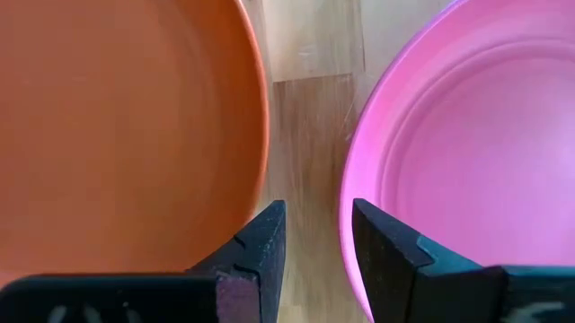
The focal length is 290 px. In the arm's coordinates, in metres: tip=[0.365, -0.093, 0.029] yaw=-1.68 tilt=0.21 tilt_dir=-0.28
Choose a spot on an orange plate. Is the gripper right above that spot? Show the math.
Orange plate: at (135, 108)
Going straight down, the gripper lands at: (311, 187)
Offset right in the image ≈ -0.083 m
Offset up in the image ≈ 0.039 m
Image right, in the arm's axes = (cos(yaw), sin(yaw)) = (cos(-1.68), sin(-1.68)) = (-0.109, -0.994)
Image up, in the arm's axes = (-sin(yaw), cos(yaw)) = (0.994, -0.109)
Move = offset right * image right + offset up * image up = -0.083 * (-0.109, -0.994) + 0.039 * (0.994, -0.109) = (0.048, 0.078) m
Target = tip + move = (0.365, -0.093) + (0.048, 0.078) = (0.413, -0.015) m
Distance to move = sqrt(0.048^2 + 0.078^2) = 0.092 m
Lined up (within 0.02 m)? 0.092 >= 0.02, so no
